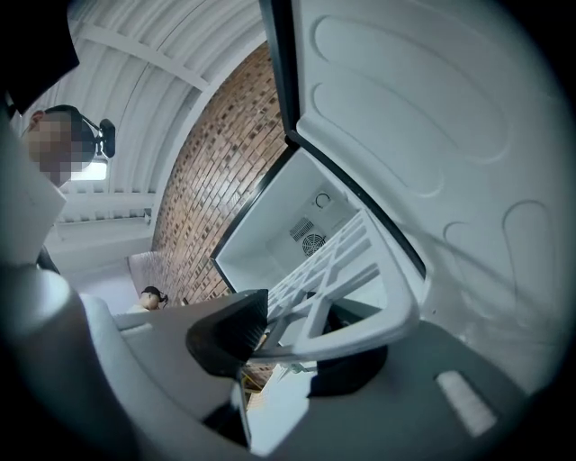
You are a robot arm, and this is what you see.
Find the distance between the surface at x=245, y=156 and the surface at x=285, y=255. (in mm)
587

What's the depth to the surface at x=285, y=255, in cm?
50.3

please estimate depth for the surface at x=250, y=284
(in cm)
38.4

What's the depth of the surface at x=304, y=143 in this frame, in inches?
6.8

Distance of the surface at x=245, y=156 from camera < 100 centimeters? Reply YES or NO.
YES

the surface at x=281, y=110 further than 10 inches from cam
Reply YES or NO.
NO

